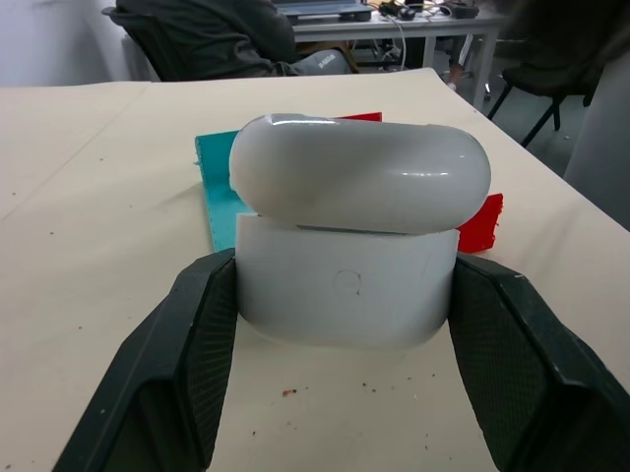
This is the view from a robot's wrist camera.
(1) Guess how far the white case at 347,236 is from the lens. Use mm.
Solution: 82
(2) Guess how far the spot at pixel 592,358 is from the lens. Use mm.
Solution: 61
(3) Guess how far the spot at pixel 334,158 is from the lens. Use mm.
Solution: 74
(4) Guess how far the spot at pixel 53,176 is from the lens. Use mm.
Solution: 328
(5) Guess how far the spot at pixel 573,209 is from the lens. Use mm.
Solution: 268
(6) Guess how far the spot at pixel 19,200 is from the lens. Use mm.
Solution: 293
